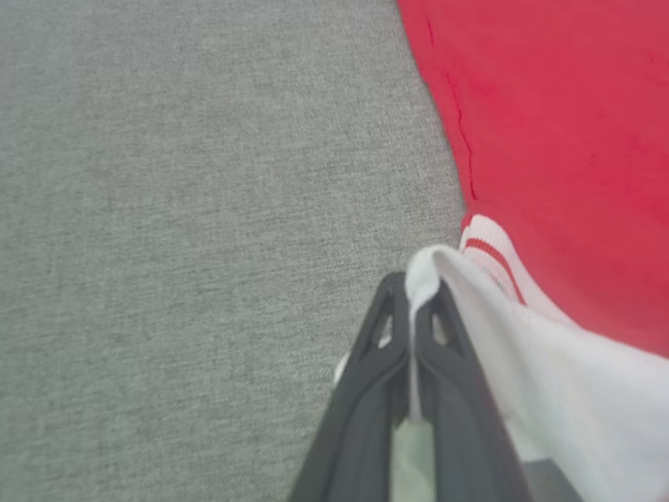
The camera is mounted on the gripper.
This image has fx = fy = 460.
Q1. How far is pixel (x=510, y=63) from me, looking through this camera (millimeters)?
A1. About 192 millimeters.

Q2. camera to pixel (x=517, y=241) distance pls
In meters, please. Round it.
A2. About 0.15 meters.

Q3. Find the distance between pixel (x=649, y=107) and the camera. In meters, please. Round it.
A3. About 0.17 meters.

